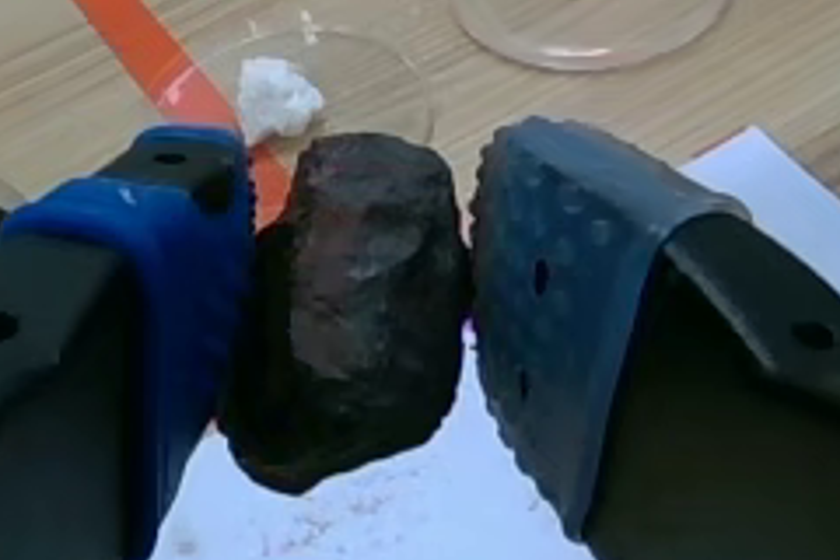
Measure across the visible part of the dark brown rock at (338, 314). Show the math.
True size: about 2.2 cm
Edge pixels: (251, 296), (460, 340)
Size in pixels = sqrt((460 - 251)^2 + (340 - 296)^2) = 214 px
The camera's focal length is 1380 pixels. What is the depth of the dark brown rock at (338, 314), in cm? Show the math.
Distance = focal length * true size / size in pixels = 1380 * 2.2 / 214 = 14.2 cm
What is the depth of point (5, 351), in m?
0.100
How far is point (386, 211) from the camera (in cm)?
14.1
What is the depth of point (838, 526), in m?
0.091
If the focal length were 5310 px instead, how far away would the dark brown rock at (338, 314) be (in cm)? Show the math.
Distance = focal length * true size / size in pixels = 5310 * 2.2 / 214 = 54.6 cm
